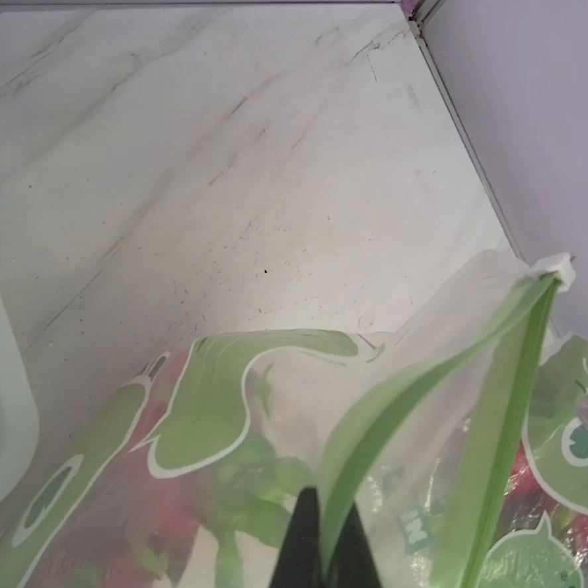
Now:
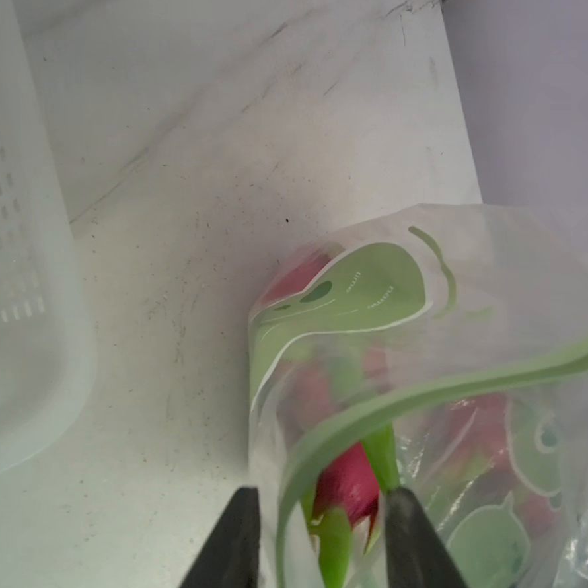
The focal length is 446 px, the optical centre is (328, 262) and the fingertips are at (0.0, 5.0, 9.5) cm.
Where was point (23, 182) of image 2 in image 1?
out of view
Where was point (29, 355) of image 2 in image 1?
out of view
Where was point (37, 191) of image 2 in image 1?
out of view
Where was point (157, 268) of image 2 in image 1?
[140, 337]
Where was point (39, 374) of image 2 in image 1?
out of view
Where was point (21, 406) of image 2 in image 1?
out of view
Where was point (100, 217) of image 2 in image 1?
[86, 302]
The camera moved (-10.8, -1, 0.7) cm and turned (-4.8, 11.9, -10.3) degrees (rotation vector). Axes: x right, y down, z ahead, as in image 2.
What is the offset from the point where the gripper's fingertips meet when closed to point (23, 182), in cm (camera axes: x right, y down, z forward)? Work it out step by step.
In image 1: out of view, so can't triangulate
Depth by eye ~ 18.7 cm
Right of the camera ~ -12.8 cm
Down from the camera ~ -3.1 cm
Offset = (right, down, depth) - fingertips = (-12.8, -3.1, 18.7) - (0.0, 5.0, 9.5) = (-12.8, -8.1, 9.2) cm
Would the fingertips close on that exact spot? no
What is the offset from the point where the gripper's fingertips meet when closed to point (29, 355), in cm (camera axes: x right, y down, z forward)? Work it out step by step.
In image 1: out of view, so can't triangulate
Depth by eye ~ 20.3 cm
Right of the camera ~ -13.6 cm
Down from the camera ~ 4.0 cm
Offset = (right, down, depth) - fingertips = (-13.6, 4.0, 20.3) - (0.0, 5.0, 9.5) = (-13.6, -1.0, 10.8) cm
Would the fingertips close on that exact spot? no
